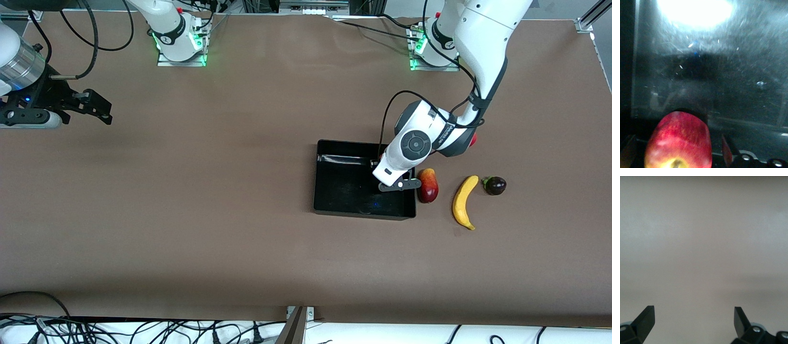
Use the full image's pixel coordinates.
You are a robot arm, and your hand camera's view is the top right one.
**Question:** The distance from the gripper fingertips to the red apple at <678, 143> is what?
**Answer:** Approx. 3 cm

